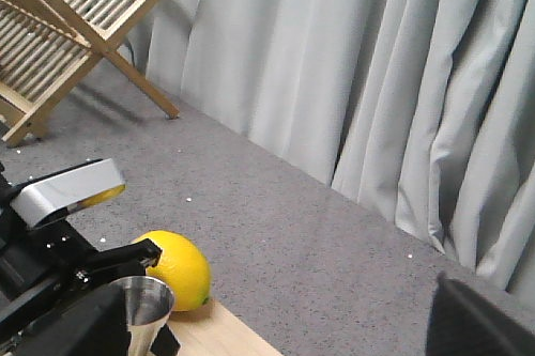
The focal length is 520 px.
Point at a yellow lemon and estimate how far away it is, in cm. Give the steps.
Position in the image: (181, 267)
Endpoints: (150, 231), (205, 303)
Span in pixels = √((205 - 150)² + (303 - 231)²) = 91 px
Actual span ≈ 8.3 cm
Depth = focal length · actual span / span in pixels = 520 · 8.3 / 91 = 47.4 cm
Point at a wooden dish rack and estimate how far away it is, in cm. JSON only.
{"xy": [57, 8], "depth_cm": 68.3}
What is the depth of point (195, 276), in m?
0.463
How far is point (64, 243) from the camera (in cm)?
36.2
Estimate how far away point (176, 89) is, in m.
1.014
